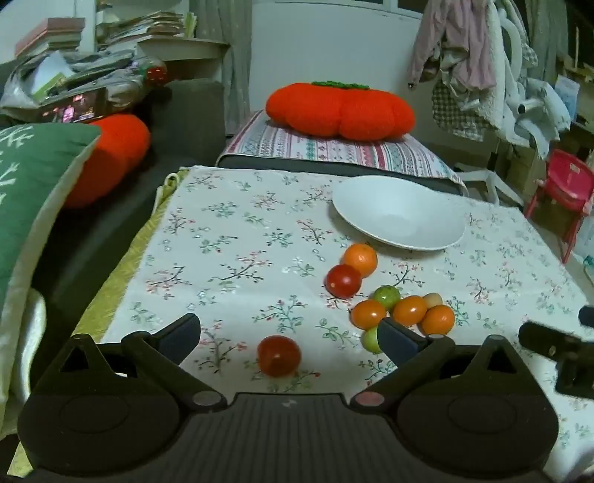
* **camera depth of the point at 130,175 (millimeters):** 424
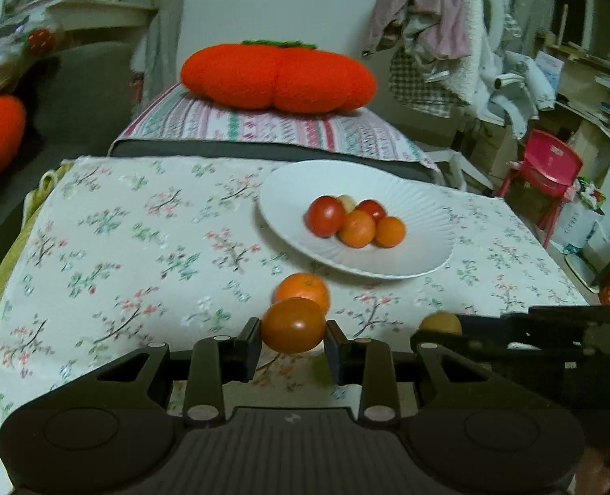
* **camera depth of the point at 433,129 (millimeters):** 1856
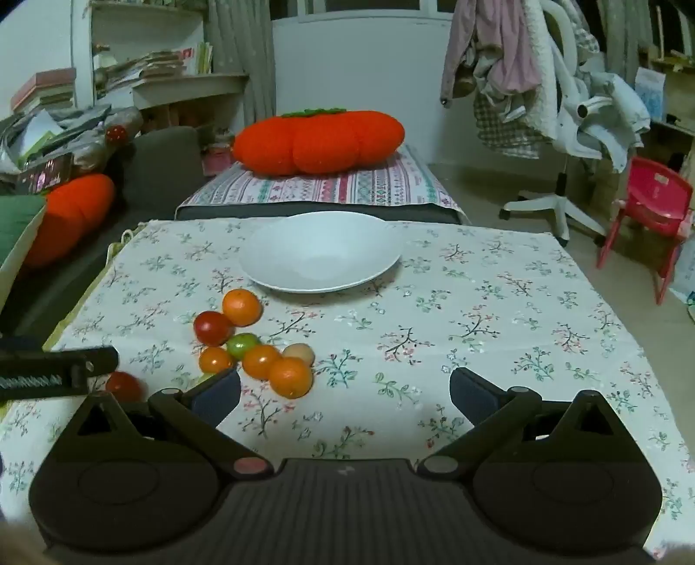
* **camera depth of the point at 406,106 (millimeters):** 1659
